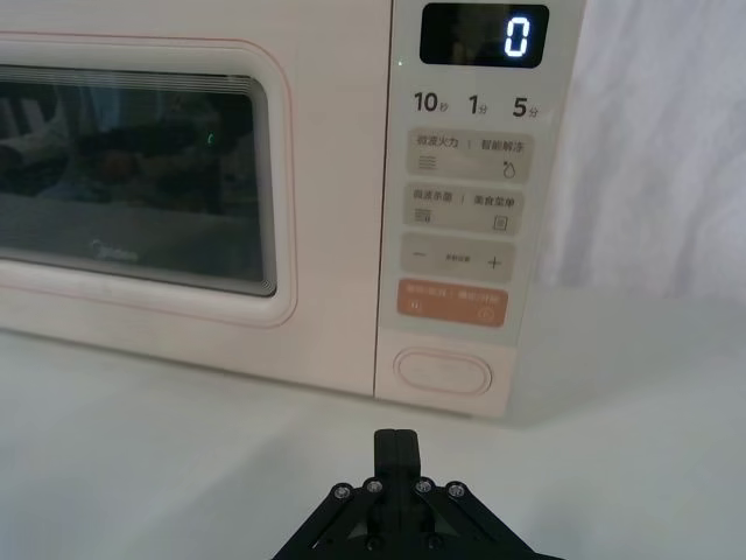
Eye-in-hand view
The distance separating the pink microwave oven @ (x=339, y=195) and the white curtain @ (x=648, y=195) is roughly 42.5 cm.
